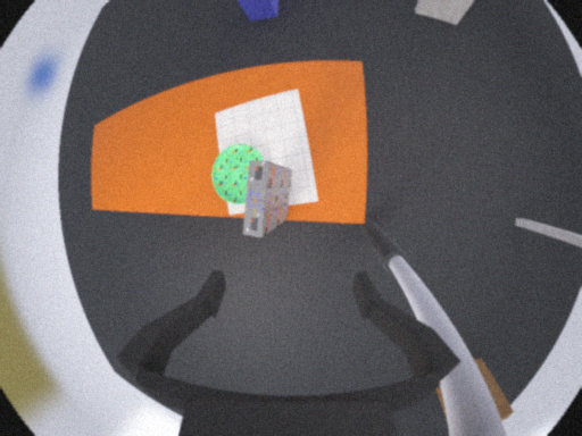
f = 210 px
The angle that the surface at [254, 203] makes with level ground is 0 degrees.
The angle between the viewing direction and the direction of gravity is 14 degrees.
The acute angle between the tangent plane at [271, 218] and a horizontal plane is 90 degrees.
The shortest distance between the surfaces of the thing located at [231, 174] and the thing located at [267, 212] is 36 mm.
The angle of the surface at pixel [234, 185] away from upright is 90 degrees.
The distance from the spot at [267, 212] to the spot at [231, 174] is 324 mm.
